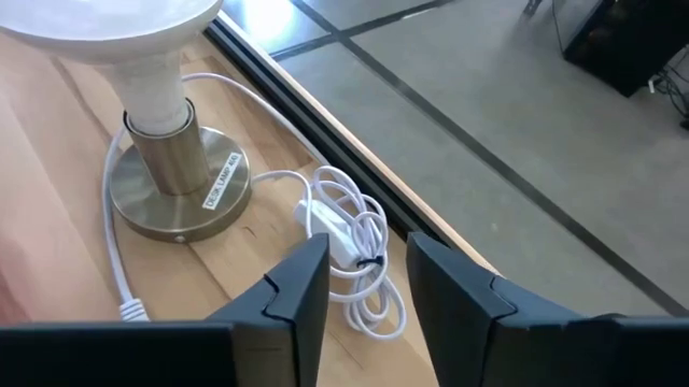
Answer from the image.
Along the gripper's pointing direction, the lamp near column 180, row 187 lies ahead of the fingertips by 0.13 m.
Aligning the TCP with the lamp near column 180, row 187 requires a shift to the left.
